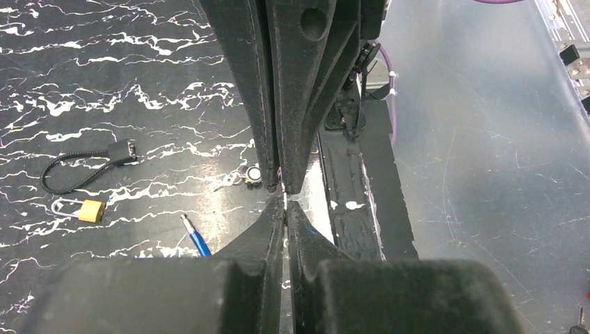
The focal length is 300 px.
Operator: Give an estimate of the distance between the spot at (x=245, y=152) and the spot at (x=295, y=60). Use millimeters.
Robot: ~394 millimeters
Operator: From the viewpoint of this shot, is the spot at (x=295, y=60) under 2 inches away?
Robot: no
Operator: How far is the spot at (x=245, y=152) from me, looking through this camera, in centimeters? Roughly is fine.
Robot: Somewhere near 48 centimeters.
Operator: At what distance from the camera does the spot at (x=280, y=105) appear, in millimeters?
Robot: About 111 millimeters.
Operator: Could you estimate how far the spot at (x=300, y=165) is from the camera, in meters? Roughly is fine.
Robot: Close to 0.13 meters.
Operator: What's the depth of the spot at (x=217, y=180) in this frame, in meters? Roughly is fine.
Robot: The spot at (x=217, y=180) sits about 0.47 meters away.
